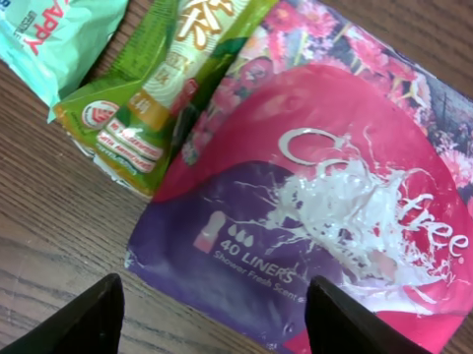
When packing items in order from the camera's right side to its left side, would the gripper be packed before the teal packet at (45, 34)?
Yes
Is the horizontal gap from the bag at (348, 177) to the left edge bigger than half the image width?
Yes
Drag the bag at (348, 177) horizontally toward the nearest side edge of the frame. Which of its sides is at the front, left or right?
Right
